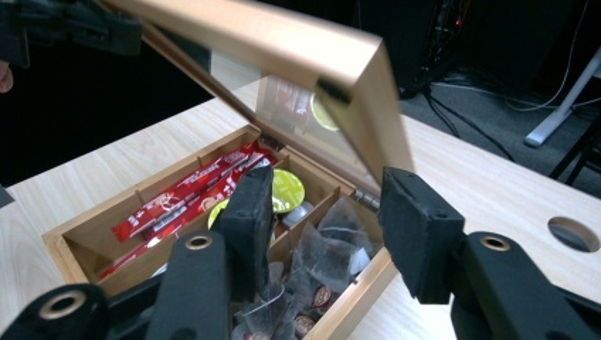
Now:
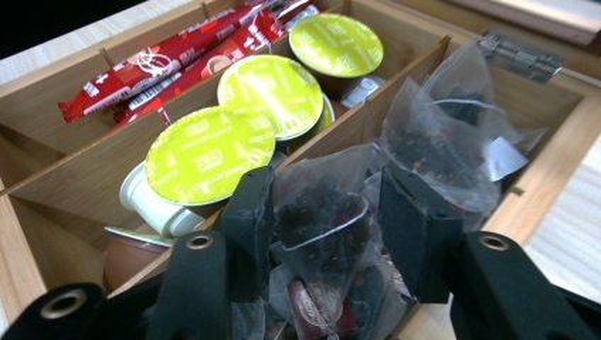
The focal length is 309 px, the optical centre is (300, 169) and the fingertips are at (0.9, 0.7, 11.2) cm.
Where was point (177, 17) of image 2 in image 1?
[182, 167]
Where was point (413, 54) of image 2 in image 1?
[324, 192]
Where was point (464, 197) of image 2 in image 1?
[335, 284]
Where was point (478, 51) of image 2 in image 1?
[350, 201]
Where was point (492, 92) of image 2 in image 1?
[360, 222]
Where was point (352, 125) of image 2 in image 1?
[283, 242]
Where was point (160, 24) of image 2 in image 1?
[172, 173]
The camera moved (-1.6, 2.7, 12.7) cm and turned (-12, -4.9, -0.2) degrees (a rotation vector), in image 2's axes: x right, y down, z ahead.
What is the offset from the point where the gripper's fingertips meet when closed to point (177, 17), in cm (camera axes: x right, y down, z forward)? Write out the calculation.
Match in image 1: (182, 167)
Lens distortion: small
With the camera's turn undone = (182, 167) rotated by (12, 4.9, 0.2) degrees = (209, 102)
Parallax in y = 102 − 17 = 85 px
Pixels from centre = 102 − 169 = -67 px
Depth = (focal length × move down − pixels from centre × move ahead) / parallax = (309 × 2.7 − (-67) × 12.7) / 85 = (834.3 − (-850.9)) / 85 = 1685.2 / 85 = 19.8 cm
Right of the camera = (x − centre x) × depth / focal length = (177 − 300) × 19.8 / 309 = -7.9 cm
Down from the camera = (y − centre y) × depth / focal length = (17 − 169) × 19.8 / 309 = -9.7 cm
Offset = (right, down, depth) − fingertips = (-7.9, -9.7, 19.8) − (0.9, 0.7, 11.2) = (-8.8, -10.4, 8.6) cm
If I closed now, would that point be between the fingertips? no
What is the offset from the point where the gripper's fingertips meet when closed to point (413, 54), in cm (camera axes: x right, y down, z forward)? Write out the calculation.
Match in image 1: (324, 192)
Lens distortion: small
With the camera's turn undone = (324, 192) rotated by (12, 4.9, 0.2) degrees = (351, 127)
Parallax in y = 127 − 54 = 73 px
Pixels from centre = 127 − 169 = -42 px
Depth = (focal length × move down − pixels from centre × move ahead) / parallax = (309 × 2.7 − (-42) × 12.7) / 73 = (834.3 − (-533.4)) / 73 = 1367.7 / 73 = 18.7 cm
Right of the camera = (x − centre x) × depth / focal length = (413 − 300) × 18.7 / 309 = 6.8 cm
Down from the camera = (y − centre y) × depth / focal length = (54 − 169) × 18.7 / 309 = -7.0 cm
Offset = (right, down, depth) − fingertips = (6.8, -7.0, 18.7) − (0.9, 0.7, 11.2) = (5.9, -7.7, 7.5) cm
If I closed now, would that point be between the fingertips? no
